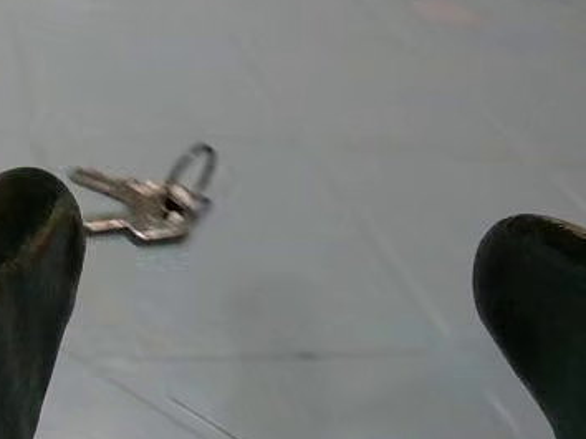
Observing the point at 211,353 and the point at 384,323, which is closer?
the point at 211,353

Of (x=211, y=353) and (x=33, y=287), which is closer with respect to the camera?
(x=33, y=287)

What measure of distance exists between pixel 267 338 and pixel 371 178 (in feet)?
0.34

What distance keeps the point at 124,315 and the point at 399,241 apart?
0.357 feet

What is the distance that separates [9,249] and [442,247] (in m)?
0.20

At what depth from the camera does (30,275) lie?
3.11 inches

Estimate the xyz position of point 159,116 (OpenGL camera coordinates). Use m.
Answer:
(-0.057, 0.044, -0.280)

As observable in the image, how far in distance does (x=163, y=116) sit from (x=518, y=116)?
192mm

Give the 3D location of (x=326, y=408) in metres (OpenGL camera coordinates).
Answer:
(0.009, -0.052, -0.192)

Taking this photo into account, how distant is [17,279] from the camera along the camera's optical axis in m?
0.07

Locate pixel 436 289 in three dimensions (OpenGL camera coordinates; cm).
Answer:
(5.0, -2.4, -24.1)

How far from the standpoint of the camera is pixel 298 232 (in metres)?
0.24

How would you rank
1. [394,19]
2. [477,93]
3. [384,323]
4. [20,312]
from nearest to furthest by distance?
[20,312], [384,323], [477,93], [394,19]

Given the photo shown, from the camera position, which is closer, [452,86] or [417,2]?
[452,86]

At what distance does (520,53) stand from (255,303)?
0.975 feet

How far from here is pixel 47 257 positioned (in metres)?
0.09

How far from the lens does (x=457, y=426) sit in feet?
0.65

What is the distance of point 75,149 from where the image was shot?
0.818ft

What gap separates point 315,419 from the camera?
188 mm

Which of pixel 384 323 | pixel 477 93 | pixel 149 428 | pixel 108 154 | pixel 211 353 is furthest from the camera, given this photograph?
pixel 477 93

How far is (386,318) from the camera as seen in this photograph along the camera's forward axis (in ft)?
0.73

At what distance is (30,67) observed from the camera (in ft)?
0.93

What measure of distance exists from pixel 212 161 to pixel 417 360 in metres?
0.11
